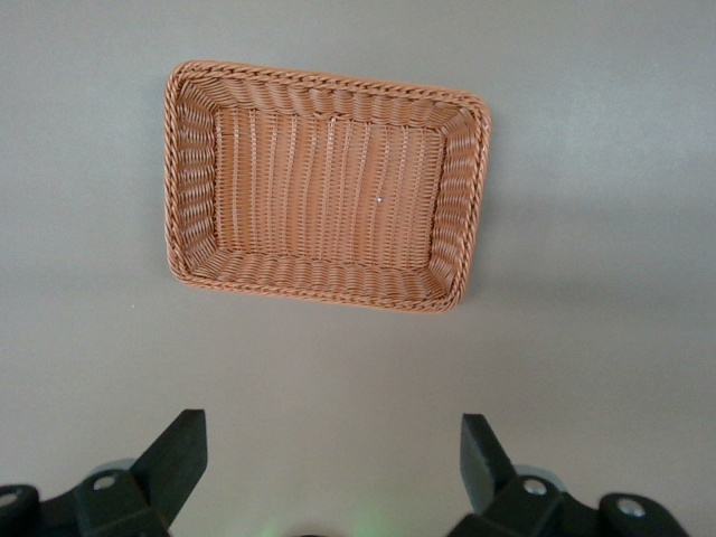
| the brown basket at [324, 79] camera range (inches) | 17.6 |
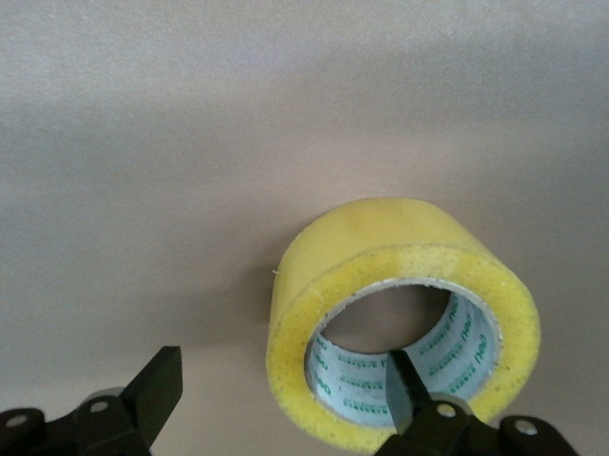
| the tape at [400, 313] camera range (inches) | 7.7 |
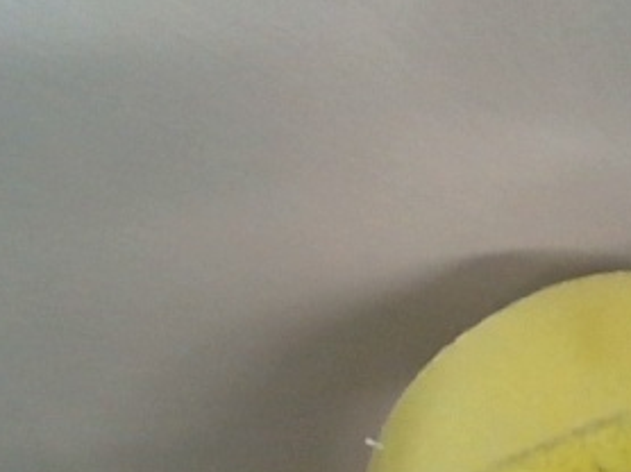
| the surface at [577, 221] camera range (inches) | 7.2 |
